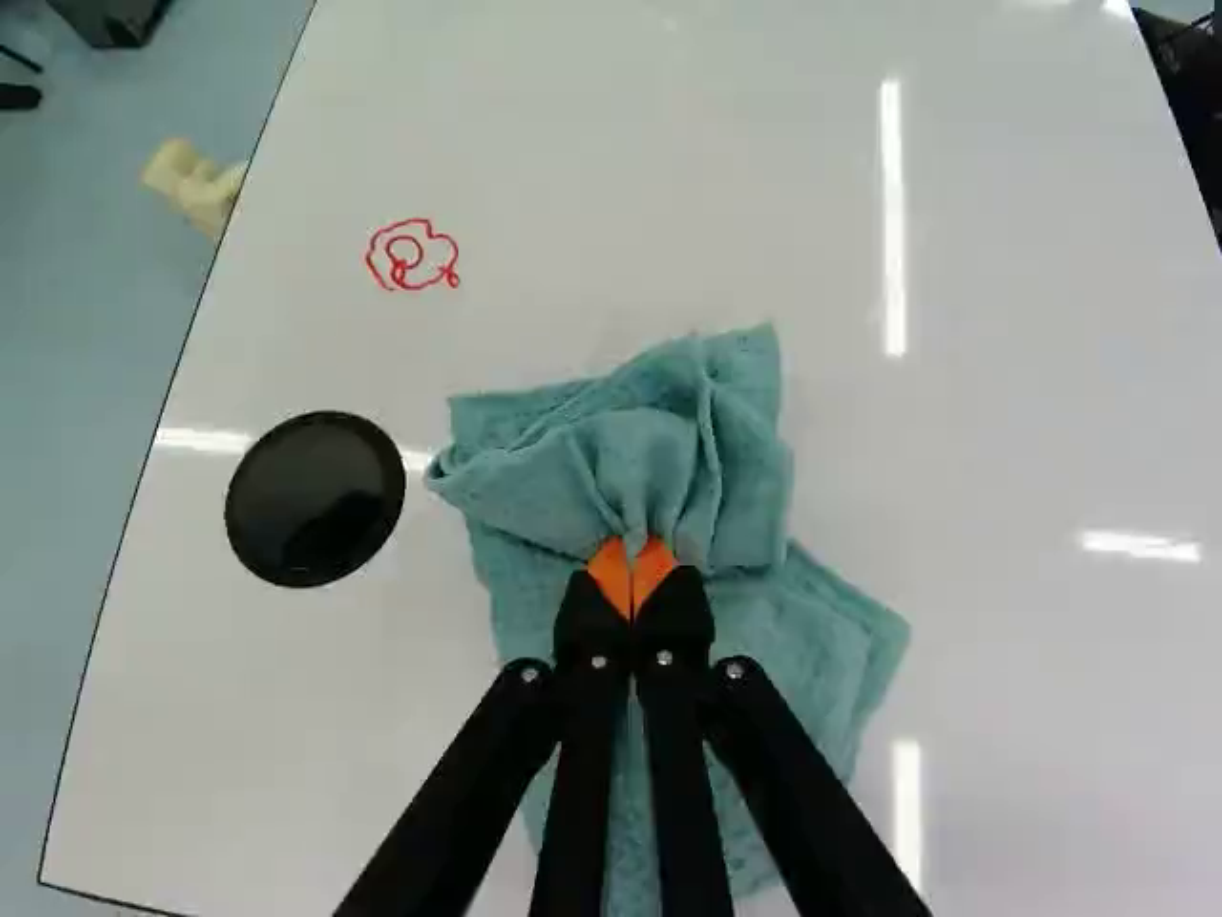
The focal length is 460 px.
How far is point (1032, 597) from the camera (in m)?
0.21
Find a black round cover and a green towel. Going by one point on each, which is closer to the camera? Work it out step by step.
Black round cover: pixel (316, 499), depth ≈ 22.6 cm
Green towel: pixel (659, 478), depth ≈ 16.5 cm
Comparison: 16.5 < 22.6
Closer to the camera: green towel
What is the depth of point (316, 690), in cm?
20.5
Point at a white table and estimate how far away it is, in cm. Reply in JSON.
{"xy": [573, 172], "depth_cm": 27.3}
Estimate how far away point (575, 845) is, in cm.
8.5
